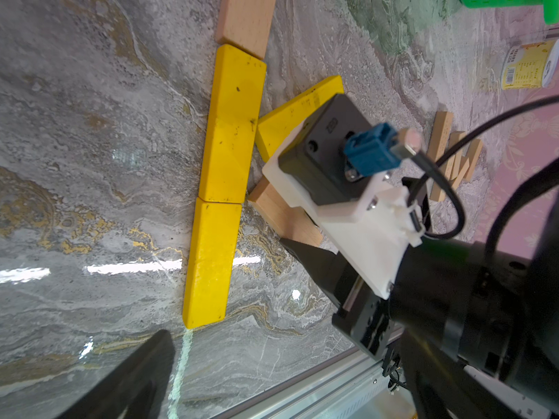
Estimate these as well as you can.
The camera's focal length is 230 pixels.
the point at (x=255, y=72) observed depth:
15.2 cm
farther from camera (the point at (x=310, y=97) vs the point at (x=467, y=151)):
the point at (x=467, y=151)
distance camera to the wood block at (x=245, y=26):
14.1 cm
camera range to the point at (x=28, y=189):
11.9 cm
